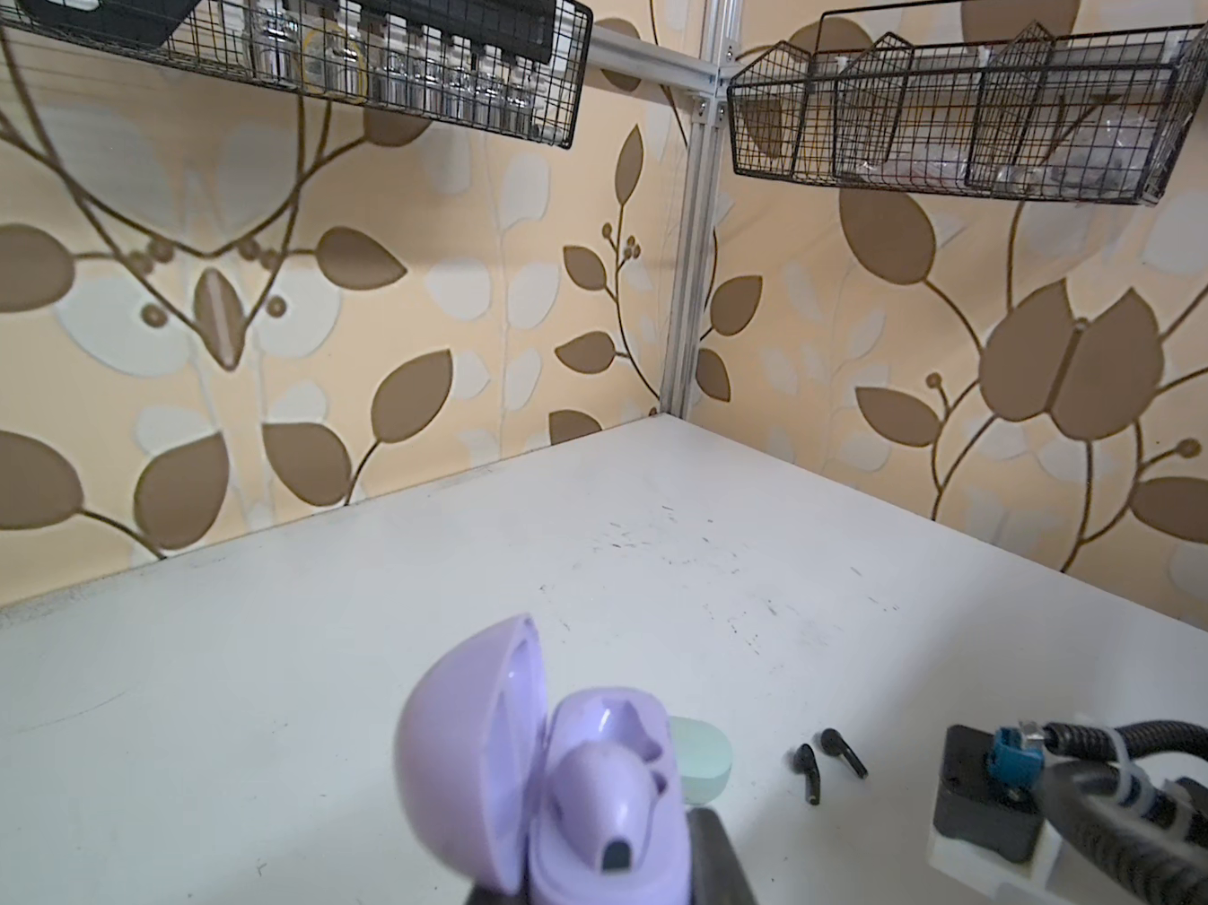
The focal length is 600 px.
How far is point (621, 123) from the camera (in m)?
0.72
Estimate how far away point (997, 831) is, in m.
0.21
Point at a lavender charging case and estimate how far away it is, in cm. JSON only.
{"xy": [538, 803], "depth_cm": 7.7}
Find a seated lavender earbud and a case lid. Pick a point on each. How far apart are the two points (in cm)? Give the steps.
Seated lavender earbud: pixel (599, 784), depth ≈ 7.1 cm
Case lid: pixel (473, 720), depth ≈ 7.6 cm
Offset across the image ≈ 1.7 cm
Depth offset = 7.6 − 7.1 = 0.5 cm
Distance = √(offset across the image² + depth offset²) = √(1.7² + 0.5²) = 1.8 cm
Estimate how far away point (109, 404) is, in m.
0.46
